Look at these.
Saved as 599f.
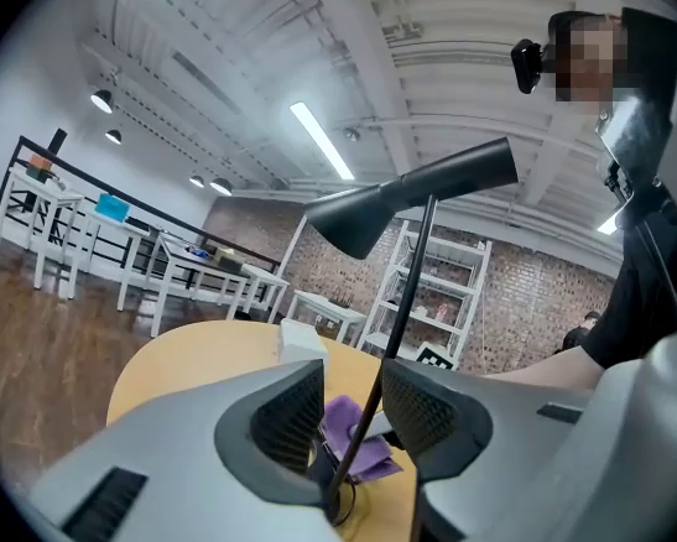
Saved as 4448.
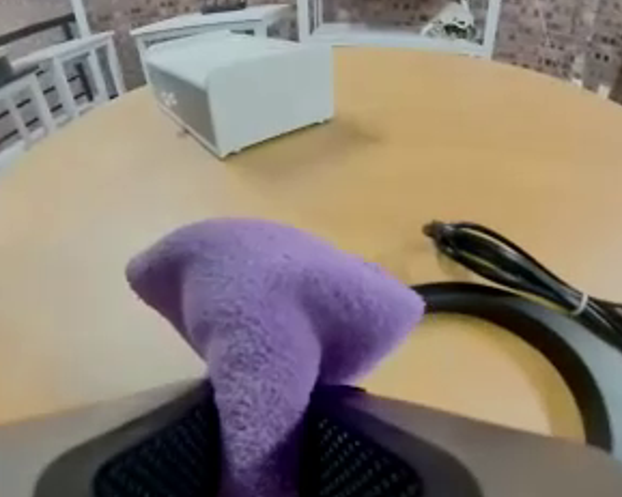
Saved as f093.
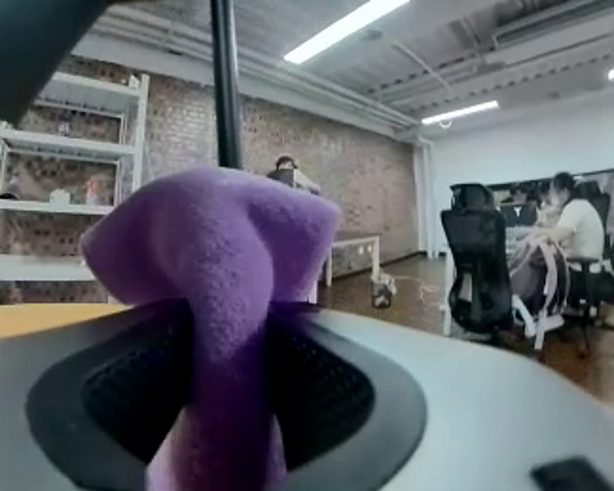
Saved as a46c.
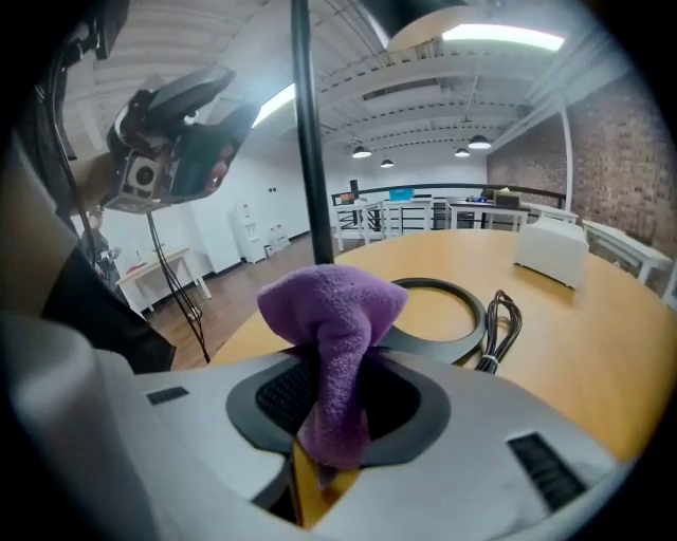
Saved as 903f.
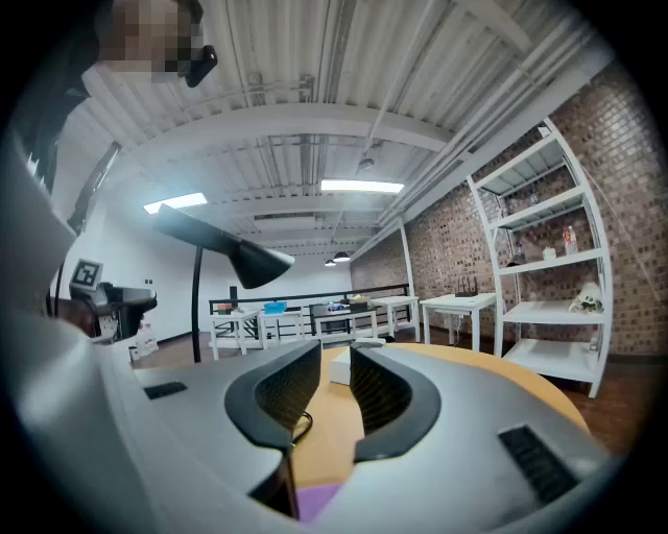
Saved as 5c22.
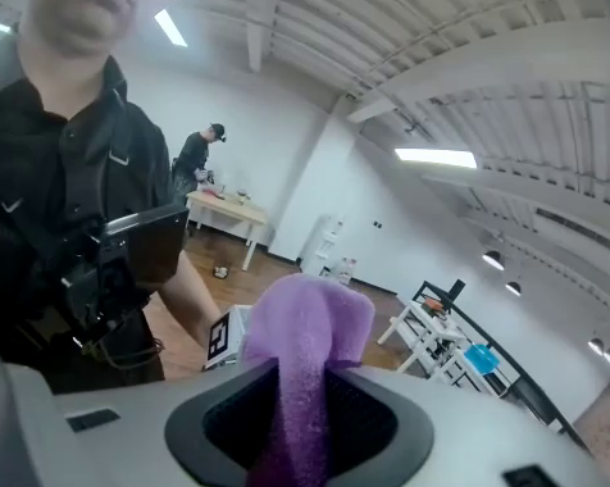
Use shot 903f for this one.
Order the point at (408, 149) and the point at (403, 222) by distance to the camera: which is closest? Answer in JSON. {"value": "point at (408, 149)"}
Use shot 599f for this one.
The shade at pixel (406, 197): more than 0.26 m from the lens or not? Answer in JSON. {"value": false}
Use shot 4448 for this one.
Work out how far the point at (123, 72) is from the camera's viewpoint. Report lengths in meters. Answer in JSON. {"value_m": 2.37}
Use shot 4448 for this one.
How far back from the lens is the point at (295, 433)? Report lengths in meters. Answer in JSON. {"value_m": 0.09}
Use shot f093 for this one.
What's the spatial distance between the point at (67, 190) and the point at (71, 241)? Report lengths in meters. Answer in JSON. {"value_m": 0.40}
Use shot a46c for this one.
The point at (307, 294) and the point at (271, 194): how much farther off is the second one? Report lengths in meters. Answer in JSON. {"value_m": 3.20}
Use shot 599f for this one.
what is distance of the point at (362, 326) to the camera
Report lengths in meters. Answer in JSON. {"value_m": 2.41}
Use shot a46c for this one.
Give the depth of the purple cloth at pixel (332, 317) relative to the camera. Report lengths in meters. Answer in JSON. {"value_m": 0.09}
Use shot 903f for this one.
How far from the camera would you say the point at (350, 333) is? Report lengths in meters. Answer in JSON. {"value_m": 2.89}
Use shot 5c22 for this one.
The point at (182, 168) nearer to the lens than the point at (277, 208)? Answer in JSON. {"value": true}
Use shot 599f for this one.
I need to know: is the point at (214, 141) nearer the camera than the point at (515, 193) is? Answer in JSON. {"value": false}
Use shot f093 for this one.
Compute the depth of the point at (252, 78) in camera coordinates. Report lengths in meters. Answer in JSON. {"value_m": 2.66}
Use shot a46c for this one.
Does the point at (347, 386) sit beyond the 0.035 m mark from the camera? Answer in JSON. {"value": true}
